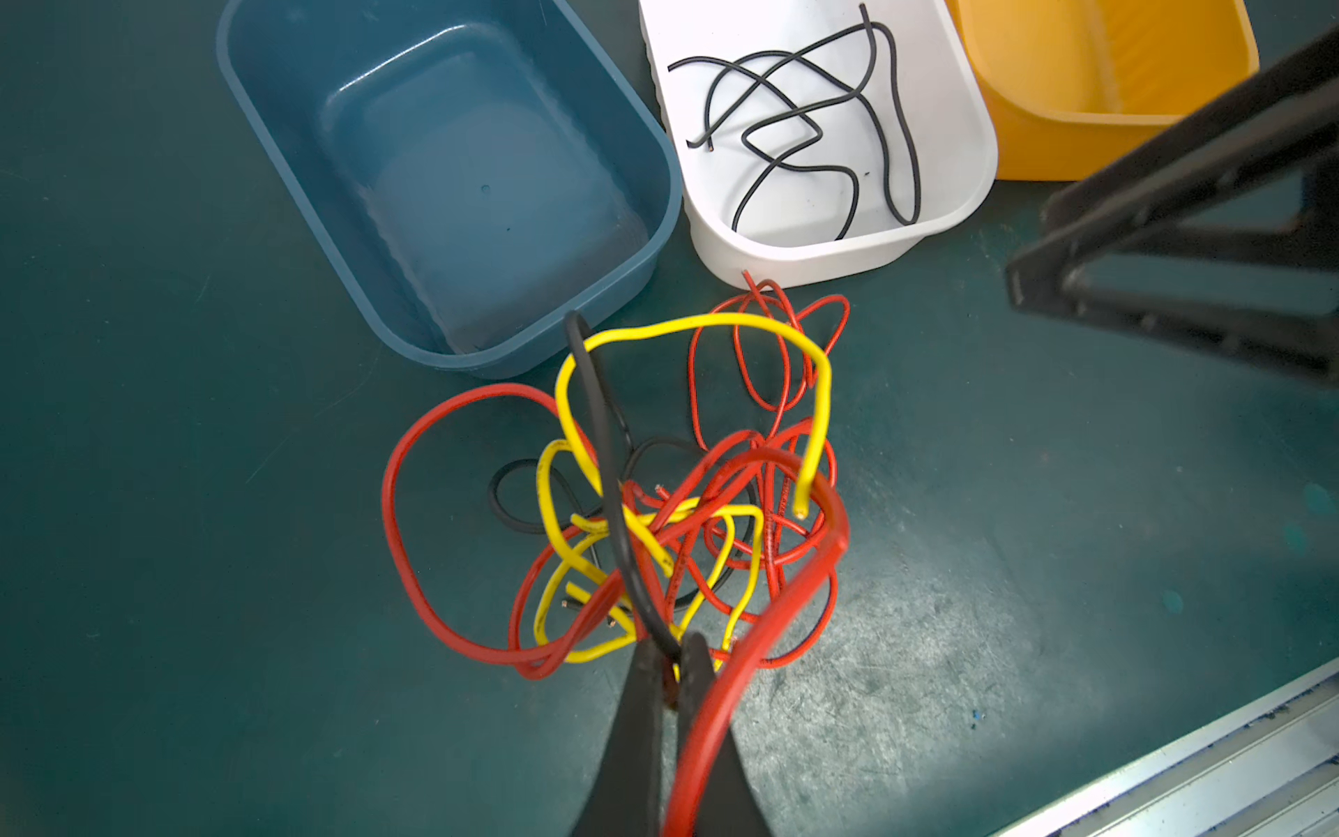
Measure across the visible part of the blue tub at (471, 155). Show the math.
Actual size ≈ 16.4 cm
Edge pixels: (310, 226), (602, 51)
Size in pixels = √((602 − 310)² + (226 − 51)²) = 340 px
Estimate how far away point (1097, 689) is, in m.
0.25
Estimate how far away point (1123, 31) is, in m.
0.32
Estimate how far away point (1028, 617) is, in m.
0.26
